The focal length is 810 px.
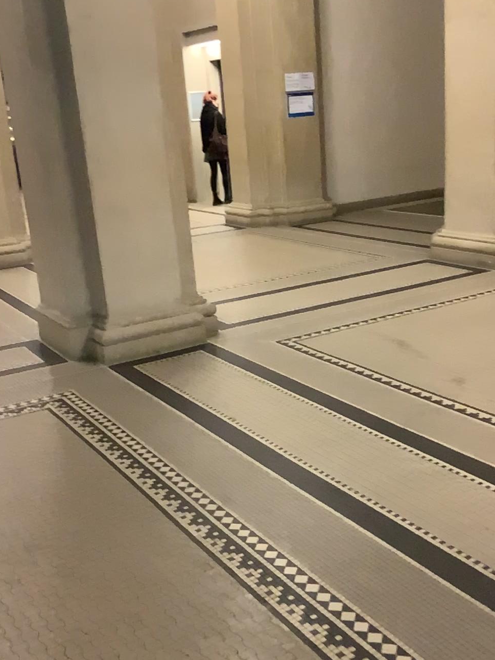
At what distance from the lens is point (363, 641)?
2247 mm

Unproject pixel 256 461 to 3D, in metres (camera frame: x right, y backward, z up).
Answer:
(0.04, -3.49, -0.57)

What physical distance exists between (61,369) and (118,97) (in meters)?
1.66

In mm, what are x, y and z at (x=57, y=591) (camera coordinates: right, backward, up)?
(-611, -2624, -843)

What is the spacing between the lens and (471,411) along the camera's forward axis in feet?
12.4

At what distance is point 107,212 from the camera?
16.5 feet

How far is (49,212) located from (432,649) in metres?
3.72

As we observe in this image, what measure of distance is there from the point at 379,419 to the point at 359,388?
1.43 feet

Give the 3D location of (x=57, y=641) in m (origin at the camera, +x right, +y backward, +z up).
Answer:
(-0.55, -2.37, -0.91)

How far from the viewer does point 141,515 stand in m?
3.11

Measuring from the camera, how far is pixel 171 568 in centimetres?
271

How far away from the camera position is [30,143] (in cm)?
506

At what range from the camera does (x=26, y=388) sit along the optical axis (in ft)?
15.3

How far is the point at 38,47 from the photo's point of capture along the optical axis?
4.91 m

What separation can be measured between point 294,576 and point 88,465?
1321mm

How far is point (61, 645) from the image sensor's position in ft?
7.70
